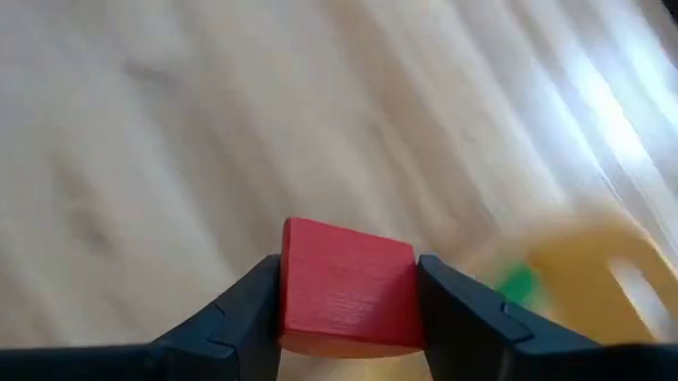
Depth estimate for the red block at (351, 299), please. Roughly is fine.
9 centimetres

